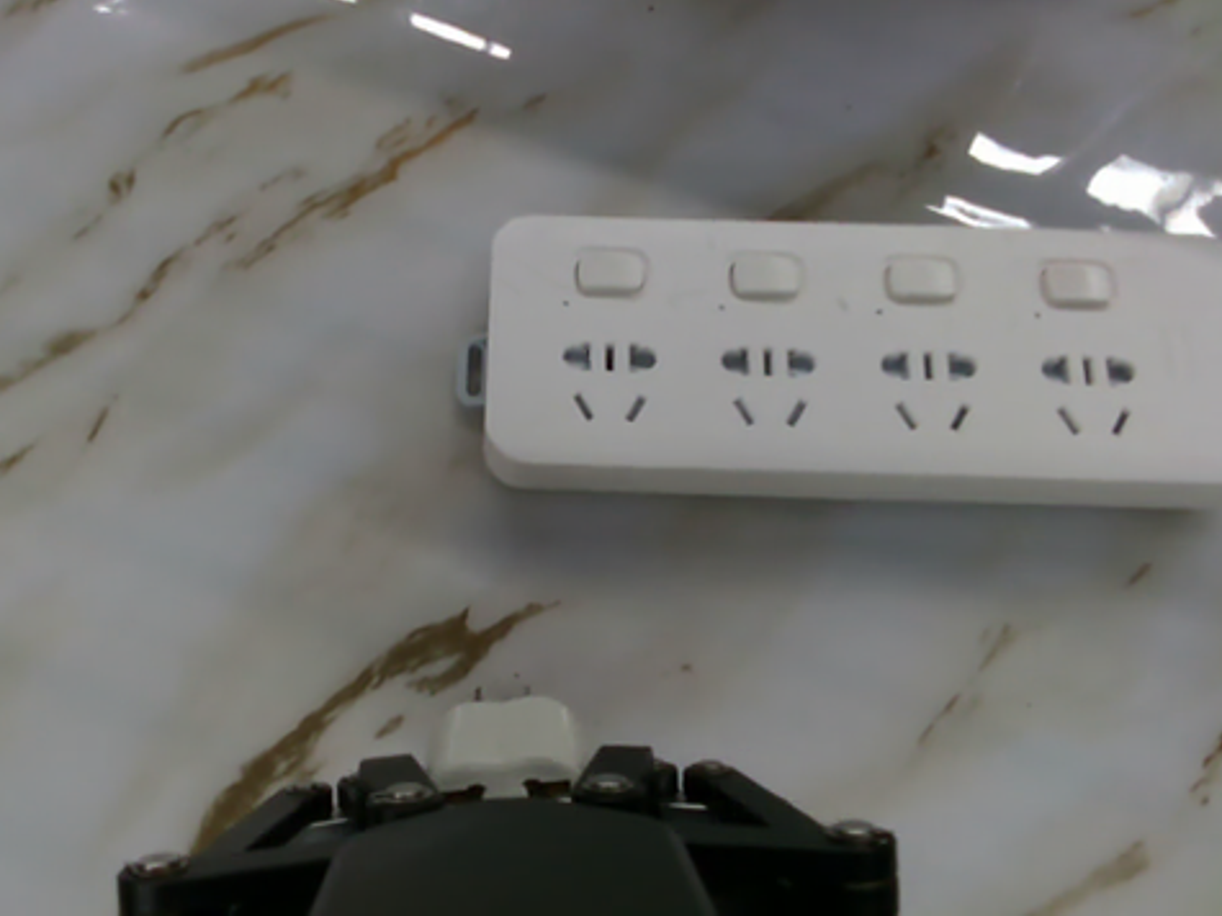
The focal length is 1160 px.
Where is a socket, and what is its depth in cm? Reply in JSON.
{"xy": [870, 356], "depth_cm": 30.8}
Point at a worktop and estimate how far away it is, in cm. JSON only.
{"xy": [73, 505], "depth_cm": 32.2}
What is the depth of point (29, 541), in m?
0.32
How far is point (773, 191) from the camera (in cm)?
35.7
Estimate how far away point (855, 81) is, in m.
0.37
